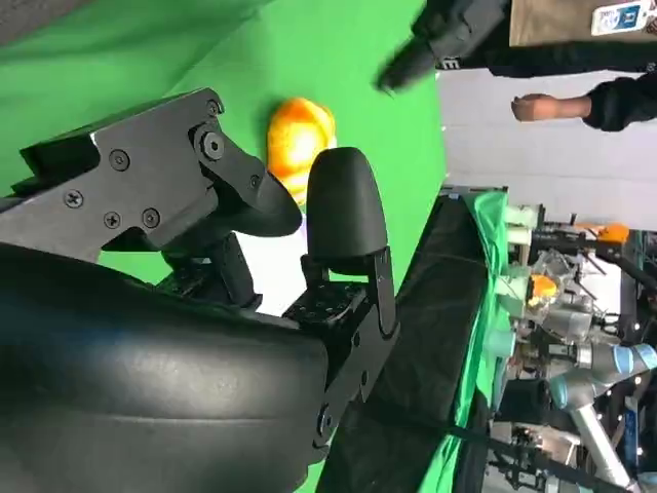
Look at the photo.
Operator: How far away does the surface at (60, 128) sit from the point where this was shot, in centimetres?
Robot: About 22.9 centimetres
